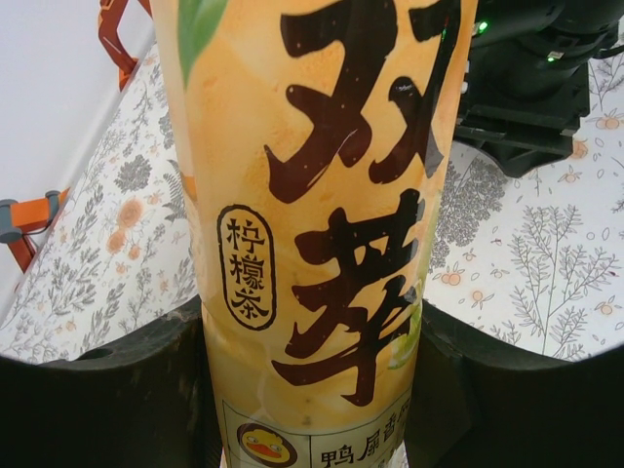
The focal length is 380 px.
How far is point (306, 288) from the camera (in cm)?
6.7
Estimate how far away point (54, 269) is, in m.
0.53
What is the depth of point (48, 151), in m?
0.56
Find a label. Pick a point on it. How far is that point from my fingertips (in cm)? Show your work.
Where the fingertips would meet: pixel (311, 283), depth ≈ 14.9 cm
Label: pixel (256, 444), depth ≈ 8.9 cm
Ahead = object depth - fingertip depth = 8.9 - 14.9 = -6.0 cm
Right of the fingertips ≈ -1.3 cm
Down from the fingertips ≈ 3.0 cm
Straight-line distance = sqrt(ahead^2 + right^2 + down^2) = sqrt((-6.0)^2 + (-1.3)^2 + 3.0^2) = 6.8 cm
